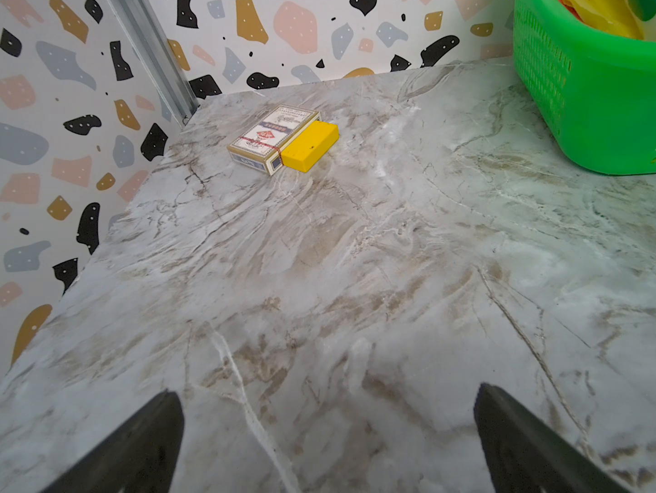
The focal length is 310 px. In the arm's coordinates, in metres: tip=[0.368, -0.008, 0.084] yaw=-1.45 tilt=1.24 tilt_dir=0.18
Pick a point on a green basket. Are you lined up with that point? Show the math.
Green basket: pixel (645, 106)
Where the gripper would land if lowered vertically: (355, 451)
Gap right in the image ≈ 0.184 m
Gap up in the image ≈ 0.140 m
Image right, in the arm's axes = (cos(yaw), sin(yaw)) = (cos(-1.45), sin(-1.45)) = (0.121, -0.993)
Image up, in the arm's axes = (-sin(yaw), cos(yaw)) = (0.993, 0.121)
Move = gap right × image right + gap up × image up = 0.184 × (0.121, -0.993) + 0.140 × (0.993, 0.121) = (0.161, -0.166) m
Goal = tip + move = (0.368, -0.008) + (0.161, -0.166) = (0.529, -0.174) m
Distance to move = √(0.161² + (-0.166)²) = 0.231 m
Lined up (within 0.02 m)? 0.231 ≥ 0.02, so no
